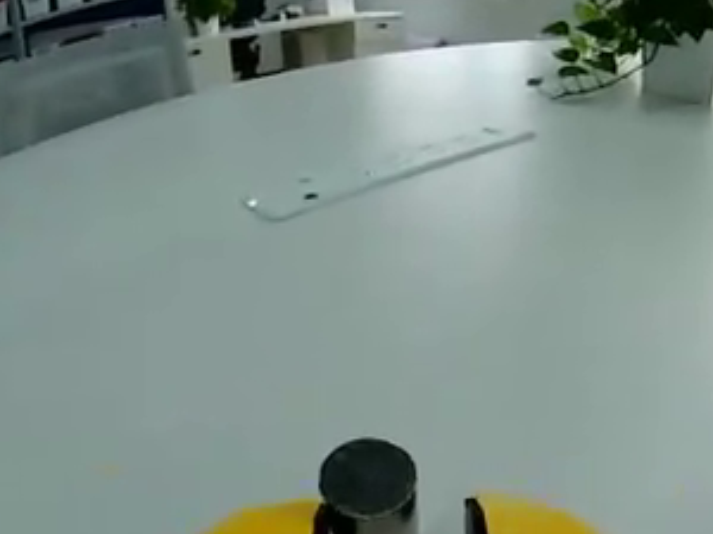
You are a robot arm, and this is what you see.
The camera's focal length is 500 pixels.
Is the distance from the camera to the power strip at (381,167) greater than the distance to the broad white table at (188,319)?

yes

